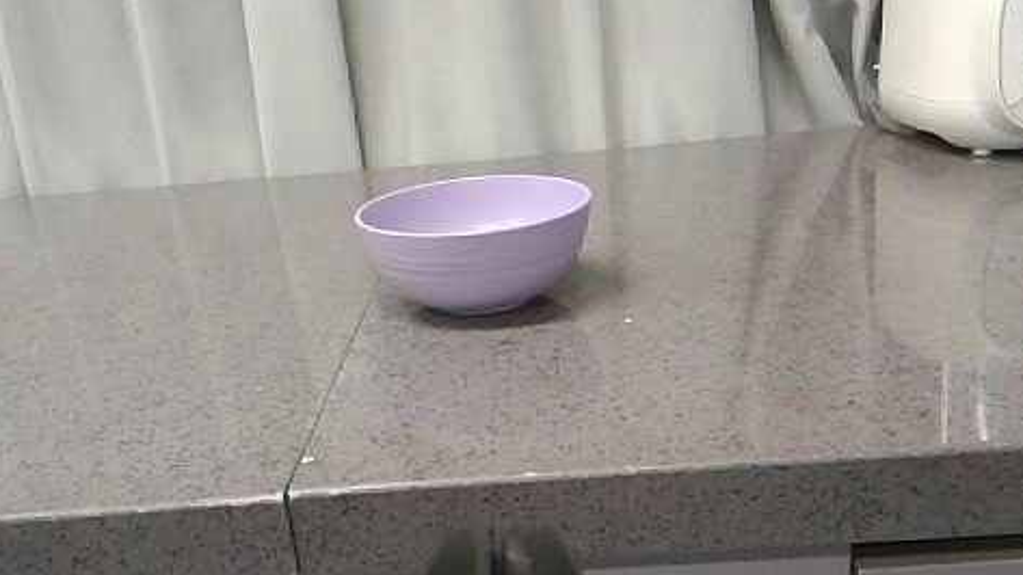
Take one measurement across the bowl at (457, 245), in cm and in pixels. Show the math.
Actual size ≈ 11.4 cm
Edges: (366, 245), (580, 245)
Apparent size = 580 - 366 = 214 px
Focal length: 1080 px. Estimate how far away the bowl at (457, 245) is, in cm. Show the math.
Distance from the camera = focal length × actual size / apparent size = 1080 × 11.4 / 214 = 57.5 cm
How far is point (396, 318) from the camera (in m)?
0.605
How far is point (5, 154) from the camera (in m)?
1.036
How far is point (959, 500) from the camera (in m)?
0.416
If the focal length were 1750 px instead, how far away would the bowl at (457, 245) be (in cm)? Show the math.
Distance from the camera = focal length × actual size / apparent size = 1750 × 11.4 / 214 = 93.2 cm
